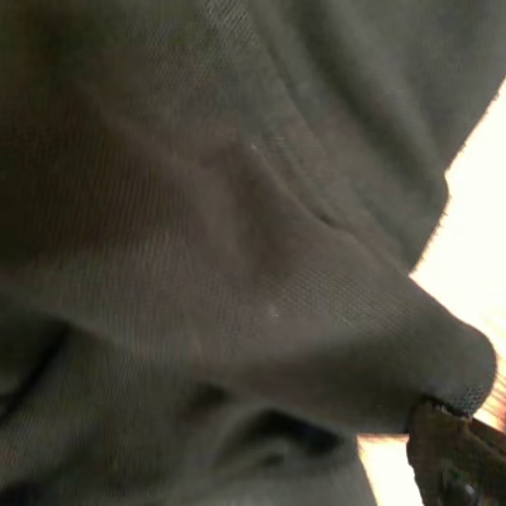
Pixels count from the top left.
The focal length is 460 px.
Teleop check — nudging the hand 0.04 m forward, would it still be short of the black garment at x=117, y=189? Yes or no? No.
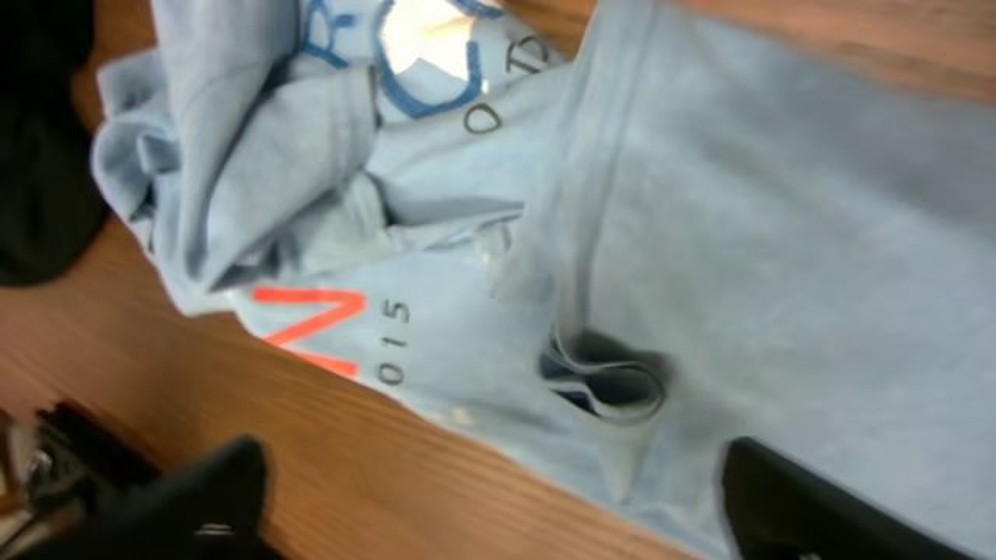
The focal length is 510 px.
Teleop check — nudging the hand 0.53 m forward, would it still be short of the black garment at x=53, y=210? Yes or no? No.
